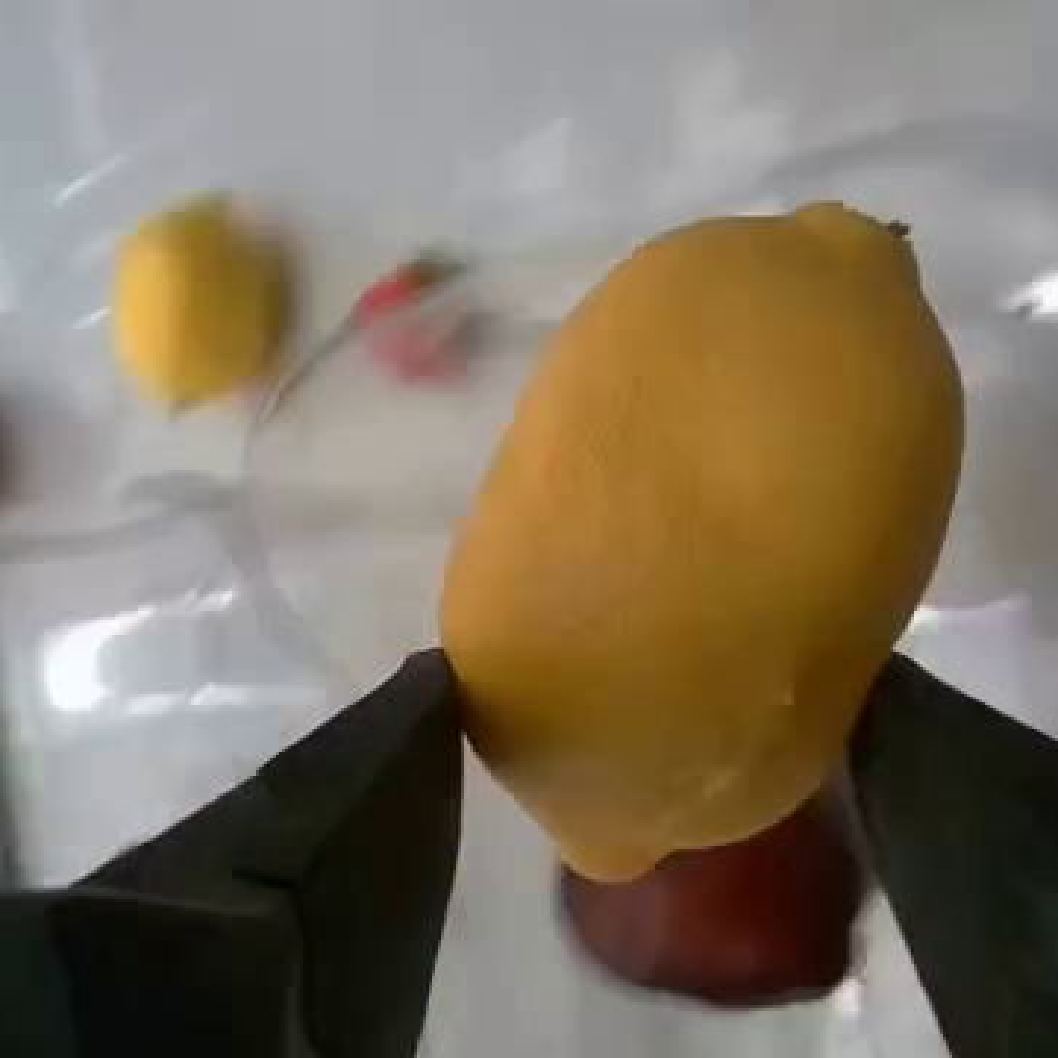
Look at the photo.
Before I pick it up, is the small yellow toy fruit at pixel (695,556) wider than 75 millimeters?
no
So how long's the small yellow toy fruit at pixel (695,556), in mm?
68 millimeters
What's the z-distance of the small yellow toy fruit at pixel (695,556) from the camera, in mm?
81 millimeters
